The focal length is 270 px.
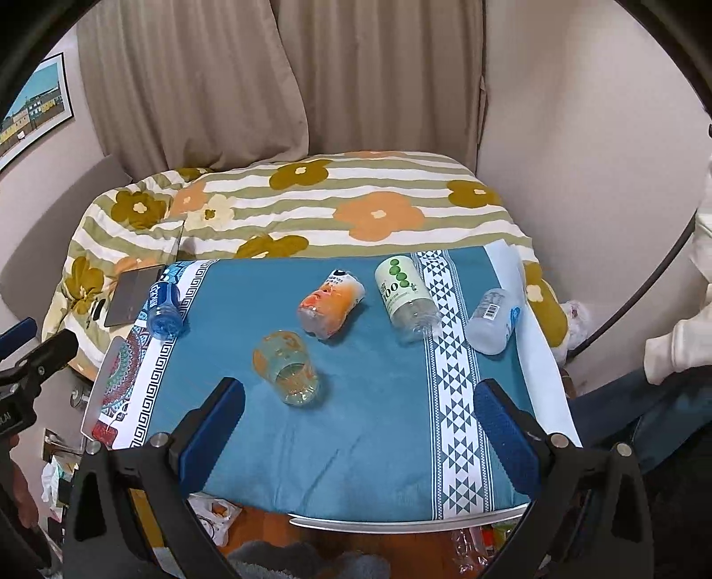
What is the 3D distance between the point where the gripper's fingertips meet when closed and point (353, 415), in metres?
0.19

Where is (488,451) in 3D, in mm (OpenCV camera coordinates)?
(152, 171, 254)

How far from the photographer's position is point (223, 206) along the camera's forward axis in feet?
3.24

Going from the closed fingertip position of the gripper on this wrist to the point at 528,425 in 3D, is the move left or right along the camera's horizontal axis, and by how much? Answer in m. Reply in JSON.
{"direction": "right", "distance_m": 0.056}

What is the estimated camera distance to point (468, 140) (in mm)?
1125

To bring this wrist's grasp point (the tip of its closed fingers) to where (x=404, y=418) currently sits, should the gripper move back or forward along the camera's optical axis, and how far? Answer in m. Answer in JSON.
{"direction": "forward", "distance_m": 0.163}

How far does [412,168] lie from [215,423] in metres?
1.16

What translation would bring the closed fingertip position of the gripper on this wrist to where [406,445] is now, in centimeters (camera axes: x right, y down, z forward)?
(5.4, 12.1, 14.3)

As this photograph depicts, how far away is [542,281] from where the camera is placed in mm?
546

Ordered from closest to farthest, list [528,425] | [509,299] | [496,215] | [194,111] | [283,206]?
[528,425], [509,299], [496,215], [283,206], [194,111]

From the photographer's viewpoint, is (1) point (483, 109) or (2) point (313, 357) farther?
(1) point (483, 109)

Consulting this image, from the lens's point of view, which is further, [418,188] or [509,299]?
[418,188]

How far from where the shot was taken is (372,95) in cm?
105.1

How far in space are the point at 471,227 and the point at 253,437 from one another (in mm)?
764

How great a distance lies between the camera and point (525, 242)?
2.127 feet

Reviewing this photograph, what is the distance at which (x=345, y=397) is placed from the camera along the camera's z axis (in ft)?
1.03

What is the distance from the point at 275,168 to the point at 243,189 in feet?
0.61

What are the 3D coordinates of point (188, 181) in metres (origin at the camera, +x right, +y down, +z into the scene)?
(-0.935, -0.674, 1.200)

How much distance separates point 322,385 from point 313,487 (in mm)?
127

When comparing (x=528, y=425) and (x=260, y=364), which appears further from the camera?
(x=260, y=364)

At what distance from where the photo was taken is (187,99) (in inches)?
36.63

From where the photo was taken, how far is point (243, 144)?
1193mm

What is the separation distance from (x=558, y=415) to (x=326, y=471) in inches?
10.38

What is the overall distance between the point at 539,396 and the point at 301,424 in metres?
0.28

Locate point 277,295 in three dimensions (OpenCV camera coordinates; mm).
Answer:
(-125, -12, 424)

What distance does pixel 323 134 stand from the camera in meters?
1.22

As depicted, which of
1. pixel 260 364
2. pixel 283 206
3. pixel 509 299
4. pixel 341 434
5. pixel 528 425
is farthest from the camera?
pixel 283 206
